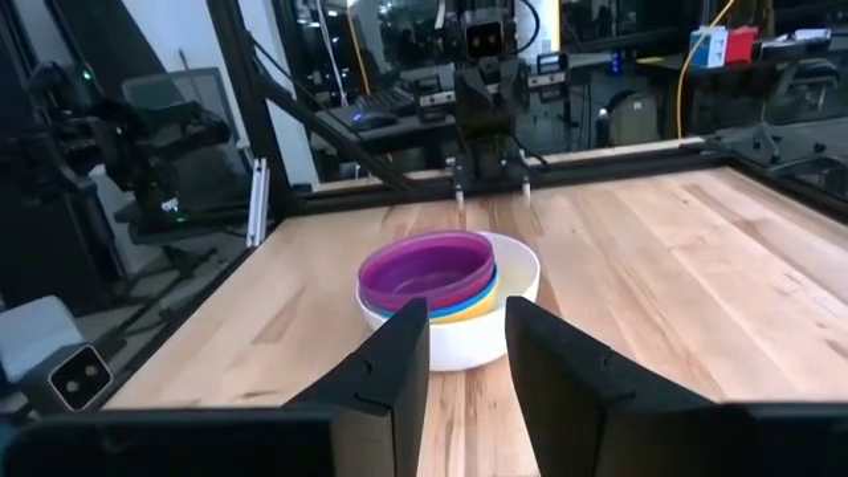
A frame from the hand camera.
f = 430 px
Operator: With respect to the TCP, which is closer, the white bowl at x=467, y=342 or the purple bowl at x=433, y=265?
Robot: The white bowl.
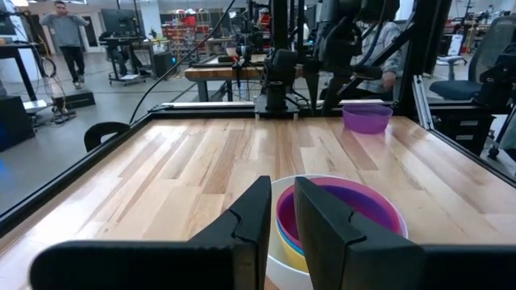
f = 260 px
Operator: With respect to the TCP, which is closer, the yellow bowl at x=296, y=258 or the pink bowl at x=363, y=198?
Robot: The yellow bowl.
